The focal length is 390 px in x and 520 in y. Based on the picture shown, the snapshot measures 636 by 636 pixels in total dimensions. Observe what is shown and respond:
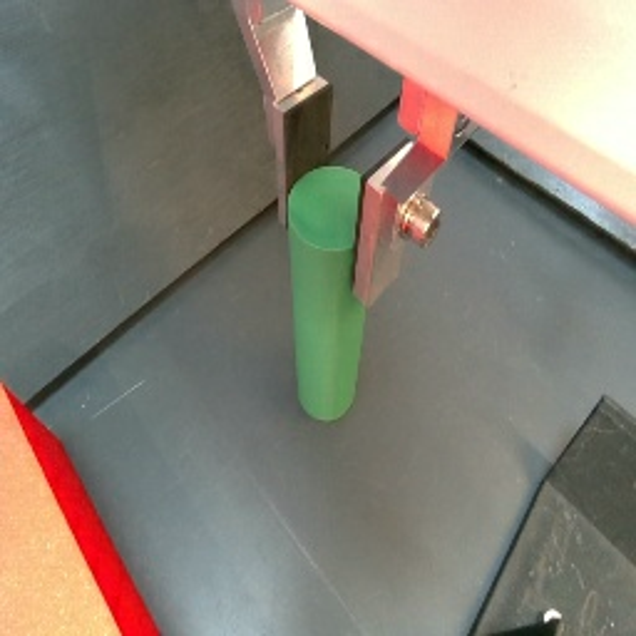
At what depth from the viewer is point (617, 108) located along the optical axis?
0.185 feet

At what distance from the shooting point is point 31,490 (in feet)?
0.466

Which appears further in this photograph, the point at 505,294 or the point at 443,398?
the point at 505,294

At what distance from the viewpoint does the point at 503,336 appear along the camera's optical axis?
235 millimetres

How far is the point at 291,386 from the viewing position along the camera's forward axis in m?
0.219

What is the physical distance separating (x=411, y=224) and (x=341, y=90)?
214 mm

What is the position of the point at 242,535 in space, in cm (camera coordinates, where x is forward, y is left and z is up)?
(18.4, 3.2, -7.6)

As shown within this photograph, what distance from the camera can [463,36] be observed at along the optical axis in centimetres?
6.7

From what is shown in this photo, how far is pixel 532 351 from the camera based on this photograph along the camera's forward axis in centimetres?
23.1

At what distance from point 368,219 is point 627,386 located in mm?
200

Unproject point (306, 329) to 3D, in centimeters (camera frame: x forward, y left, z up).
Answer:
(16.4, 0.2, -0.3)

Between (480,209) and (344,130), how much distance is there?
11.2 centimetres

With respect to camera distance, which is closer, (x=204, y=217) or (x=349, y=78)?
(x=204, y=217)

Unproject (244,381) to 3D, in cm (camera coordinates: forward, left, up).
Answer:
(22.0, 3.7, -2.6)

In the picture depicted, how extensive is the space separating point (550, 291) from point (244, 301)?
7.75 inches

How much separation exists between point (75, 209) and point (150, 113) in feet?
0.196

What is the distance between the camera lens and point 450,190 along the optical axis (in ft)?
0.958

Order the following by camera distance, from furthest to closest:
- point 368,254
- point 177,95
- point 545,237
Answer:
point 545,237 → point 177,95 → point 368,254

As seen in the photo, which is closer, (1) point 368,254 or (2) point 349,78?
(1) point 368,254

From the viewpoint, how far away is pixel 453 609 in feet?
0.562

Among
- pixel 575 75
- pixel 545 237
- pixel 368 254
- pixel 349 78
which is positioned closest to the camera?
pixel 575 75

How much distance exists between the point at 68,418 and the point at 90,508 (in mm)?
47

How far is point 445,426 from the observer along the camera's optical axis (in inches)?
8.25
